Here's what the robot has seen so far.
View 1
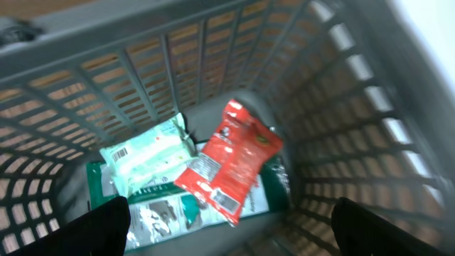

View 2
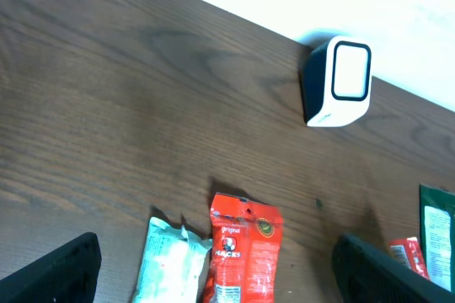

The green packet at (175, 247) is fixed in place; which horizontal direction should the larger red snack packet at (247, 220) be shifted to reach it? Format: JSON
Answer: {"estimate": "left"}
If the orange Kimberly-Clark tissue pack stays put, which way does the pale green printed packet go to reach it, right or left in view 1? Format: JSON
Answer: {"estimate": "right"}
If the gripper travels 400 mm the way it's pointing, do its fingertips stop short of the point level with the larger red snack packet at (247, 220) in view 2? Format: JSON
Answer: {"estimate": false}
